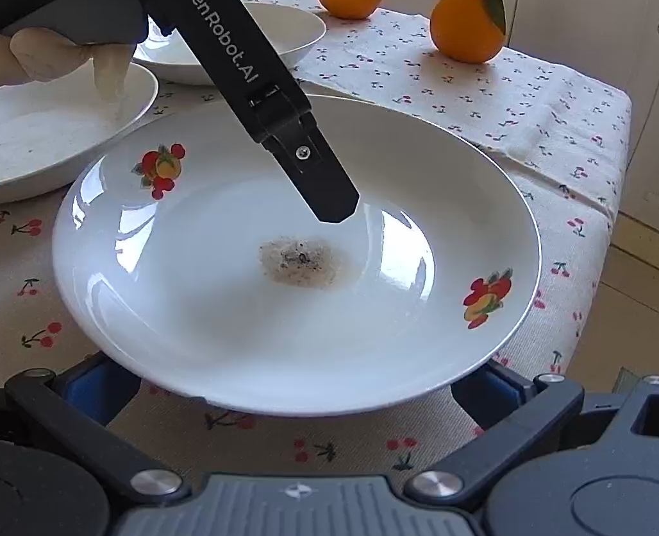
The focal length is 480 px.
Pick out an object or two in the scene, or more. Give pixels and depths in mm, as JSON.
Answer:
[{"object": "cherry tablecloth", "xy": [539, 108], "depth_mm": 379}, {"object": "white plate", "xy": [295, 255], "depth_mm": 182}]

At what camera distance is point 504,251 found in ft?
0.527

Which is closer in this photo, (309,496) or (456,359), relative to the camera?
(309,496)

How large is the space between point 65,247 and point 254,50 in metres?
0.083

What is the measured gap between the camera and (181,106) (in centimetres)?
32.7

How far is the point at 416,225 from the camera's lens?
193mm

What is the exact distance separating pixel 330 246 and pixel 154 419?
9.3 cm

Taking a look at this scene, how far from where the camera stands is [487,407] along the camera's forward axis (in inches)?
4.36

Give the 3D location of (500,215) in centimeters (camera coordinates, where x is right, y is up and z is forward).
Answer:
(6.5, 1.9, 17.2)

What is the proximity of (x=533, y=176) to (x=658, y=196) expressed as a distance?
97.9cm

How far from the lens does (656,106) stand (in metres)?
0.871

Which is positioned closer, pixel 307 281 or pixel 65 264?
pixel 65 264

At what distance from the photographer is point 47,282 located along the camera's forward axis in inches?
7.73

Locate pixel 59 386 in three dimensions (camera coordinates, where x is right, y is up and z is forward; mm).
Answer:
(-58, -27, 90)

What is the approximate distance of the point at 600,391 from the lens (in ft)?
2.675

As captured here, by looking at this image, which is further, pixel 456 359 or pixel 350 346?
pixel 350 346

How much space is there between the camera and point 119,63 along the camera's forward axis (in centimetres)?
17.1

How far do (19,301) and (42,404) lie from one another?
0.143 metres
